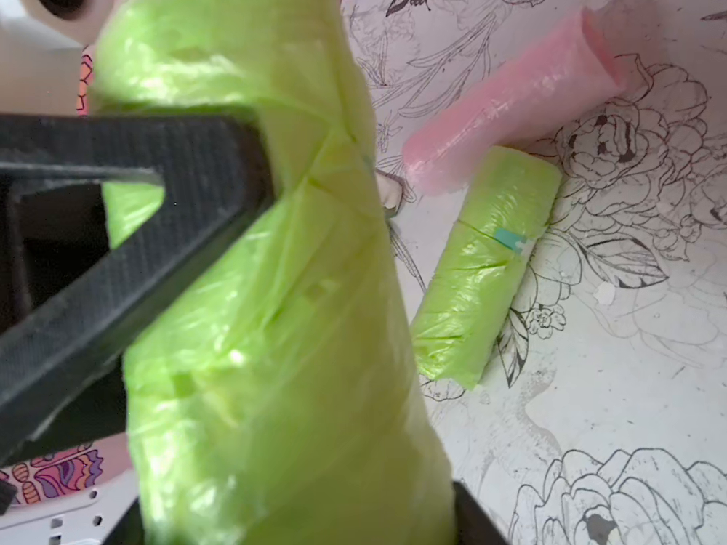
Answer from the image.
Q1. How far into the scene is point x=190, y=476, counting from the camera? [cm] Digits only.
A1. 7.3

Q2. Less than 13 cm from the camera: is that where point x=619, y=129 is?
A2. no

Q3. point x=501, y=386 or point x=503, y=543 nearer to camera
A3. point x=503, y=543

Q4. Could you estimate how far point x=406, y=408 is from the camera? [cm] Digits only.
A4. 8.5

